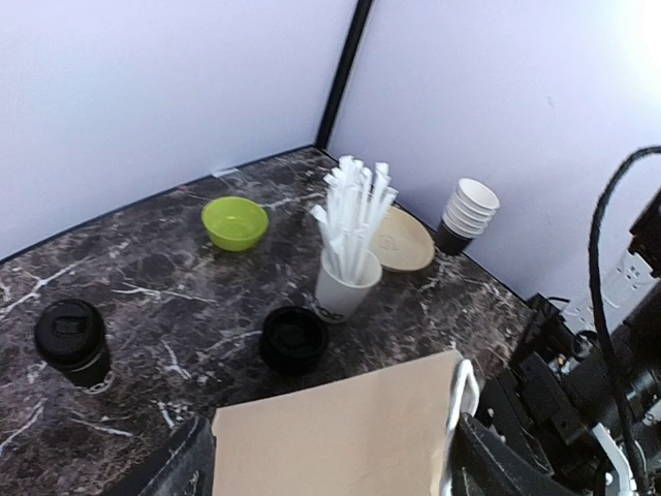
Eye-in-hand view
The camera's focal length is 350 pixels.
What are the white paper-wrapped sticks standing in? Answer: A white cup
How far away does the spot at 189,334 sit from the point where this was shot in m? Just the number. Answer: 0.473
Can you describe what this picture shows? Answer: A gripper or robot arm is near a dark marbled surface with a green bowl, a black-lidded cup, a round black container, a white cup full of wrapped sticks, a round beige plate-like item and a stack of white cups.
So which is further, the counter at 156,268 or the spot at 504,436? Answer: counter at 156,268
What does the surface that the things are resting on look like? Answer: It is a dark, marble-patterned surface with white veins.
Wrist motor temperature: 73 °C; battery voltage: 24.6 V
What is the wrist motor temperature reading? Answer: The wrist motor temperature is 73 °C.
